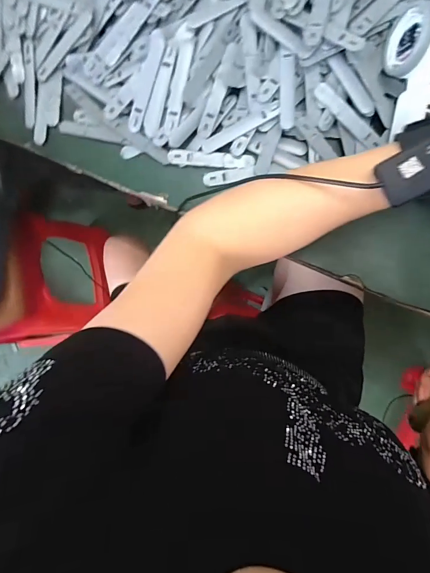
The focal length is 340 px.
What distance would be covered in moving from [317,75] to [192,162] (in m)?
0.16

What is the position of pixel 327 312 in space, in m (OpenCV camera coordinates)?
(0.174, 0.041, 0.525)

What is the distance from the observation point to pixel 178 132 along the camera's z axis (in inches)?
14.85

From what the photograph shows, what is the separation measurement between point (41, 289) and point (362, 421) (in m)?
0.75

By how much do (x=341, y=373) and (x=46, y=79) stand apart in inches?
22.03

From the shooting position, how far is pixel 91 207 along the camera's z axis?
3.704 ft

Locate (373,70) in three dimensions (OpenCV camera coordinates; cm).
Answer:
(16.1, -22.0, 34.7)

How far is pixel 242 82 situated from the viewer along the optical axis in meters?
0.36

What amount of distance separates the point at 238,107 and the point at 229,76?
3.2 centimetres

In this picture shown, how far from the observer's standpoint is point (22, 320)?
736 millimetres

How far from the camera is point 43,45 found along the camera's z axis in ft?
1.30

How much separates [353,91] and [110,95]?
266 mm

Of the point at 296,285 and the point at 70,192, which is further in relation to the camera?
the point at 70,192

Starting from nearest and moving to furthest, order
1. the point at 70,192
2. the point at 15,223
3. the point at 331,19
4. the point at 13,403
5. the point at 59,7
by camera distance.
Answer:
the point at 13,403, the point at 331,19, the point at 59,7, the point at 15,223, the point at 70,192

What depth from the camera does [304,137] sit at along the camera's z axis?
0.36 m

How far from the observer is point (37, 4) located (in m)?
0.39

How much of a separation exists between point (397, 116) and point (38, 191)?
1.02 metres

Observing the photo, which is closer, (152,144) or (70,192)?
(152,144)

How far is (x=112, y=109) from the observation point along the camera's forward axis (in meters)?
0.39

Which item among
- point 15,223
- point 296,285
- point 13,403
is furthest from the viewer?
point 15,223

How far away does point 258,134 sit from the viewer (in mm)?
374

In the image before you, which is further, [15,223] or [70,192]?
[70,192]

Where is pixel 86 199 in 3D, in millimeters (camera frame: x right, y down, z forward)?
(-423, -285, 1118)
